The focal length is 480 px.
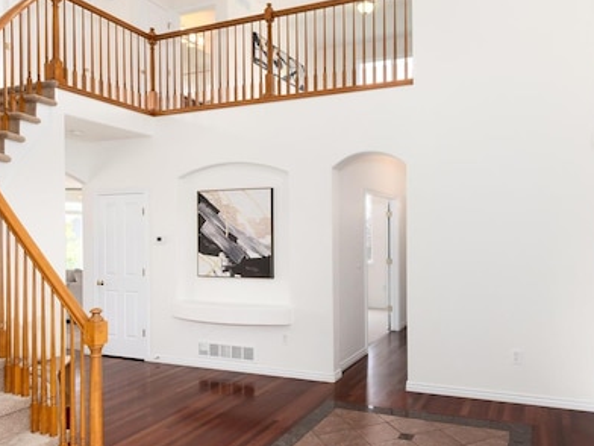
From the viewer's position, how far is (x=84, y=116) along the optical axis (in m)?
5.30

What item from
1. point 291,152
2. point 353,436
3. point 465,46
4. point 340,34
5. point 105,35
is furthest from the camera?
point 340,34

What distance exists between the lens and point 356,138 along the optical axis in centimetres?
504

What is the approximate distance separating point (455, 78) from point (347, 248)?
223 cm

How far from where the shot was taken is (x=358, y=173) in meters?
6.06

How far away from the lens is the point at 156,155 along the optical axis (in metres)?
6.22

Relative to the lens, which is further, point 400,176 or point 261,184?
point 400,176

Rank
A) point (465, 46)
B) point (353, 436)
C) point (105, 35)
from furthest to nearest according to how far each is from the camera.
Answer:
point (105, 35) > point (465, 46) > point (353, 436)

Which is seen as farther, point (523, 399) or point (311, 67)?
point (311, 67)

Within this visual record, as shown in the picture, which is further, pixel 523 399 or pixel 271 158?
pixel 271 158

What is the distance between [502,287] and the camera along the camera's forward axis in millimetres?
4287

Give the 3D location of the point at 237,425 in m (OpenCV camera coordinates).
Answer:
(-0.49, 1.71, 4.02)

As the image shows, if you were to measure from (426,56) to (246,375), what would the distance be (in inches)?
155

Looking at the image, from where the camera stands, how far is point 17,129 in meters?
4.76

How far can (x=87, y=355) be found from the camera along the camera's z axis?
6425mm

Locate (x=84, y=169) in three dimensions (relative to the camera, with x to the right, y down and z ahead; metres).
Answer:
(-2.77, -0.69, 6.67)

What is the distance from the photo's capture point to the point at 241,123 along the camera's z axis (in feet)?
18.7

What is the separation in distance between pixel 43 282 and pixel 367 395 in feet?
10.1

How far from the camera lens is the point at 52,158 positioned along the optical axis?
197 inches

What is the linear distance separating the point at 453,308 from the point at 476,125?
5.81 feet

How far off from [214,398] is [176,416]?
20.6 inches

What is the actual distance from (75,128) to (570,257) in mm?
5401

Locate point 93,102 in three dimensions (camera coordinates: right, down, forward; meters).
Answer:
(-2.14, -1.27, 5.42)
